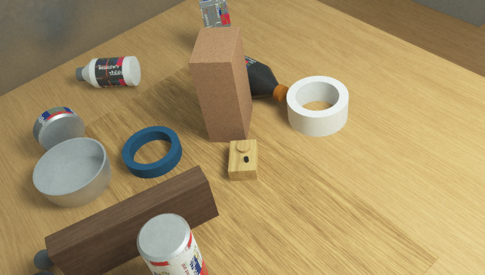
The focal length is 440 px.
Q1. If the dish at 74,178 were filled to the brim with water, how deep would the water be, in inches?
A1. 1.6 inches

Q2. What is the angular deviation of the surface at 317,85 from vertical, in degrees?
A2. 0°

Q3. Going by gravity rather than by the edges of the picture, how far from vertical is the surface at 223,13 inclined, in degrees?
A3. 0°

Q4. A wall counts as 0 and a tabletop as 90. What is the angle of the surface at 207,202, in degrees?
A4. 0°

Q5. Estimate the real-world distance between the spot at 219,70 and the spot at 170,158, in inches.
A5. 7.2 inches

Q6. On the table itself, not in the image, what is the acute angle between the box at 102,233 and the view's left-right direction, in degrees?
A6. 27°

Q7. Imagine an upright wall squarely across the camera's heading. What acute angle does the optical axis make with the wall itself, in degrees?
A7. 43°

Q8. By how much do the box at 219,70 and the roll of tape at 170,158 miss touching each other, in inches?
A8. 2.1 inches

